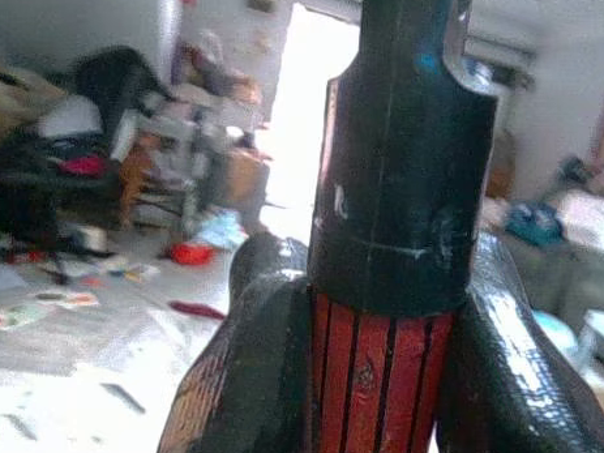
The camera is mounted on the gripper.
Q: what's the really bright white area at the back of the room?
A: it looks like an open doorway or tall window with daylight pouring in.
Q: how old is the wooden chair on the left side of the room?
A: can't tell how old it is just from the photo.
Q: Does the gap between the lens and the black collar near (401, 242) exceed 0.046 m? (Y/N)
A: Y
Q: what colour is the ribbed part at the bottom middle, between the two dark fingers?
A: dark red with black lines
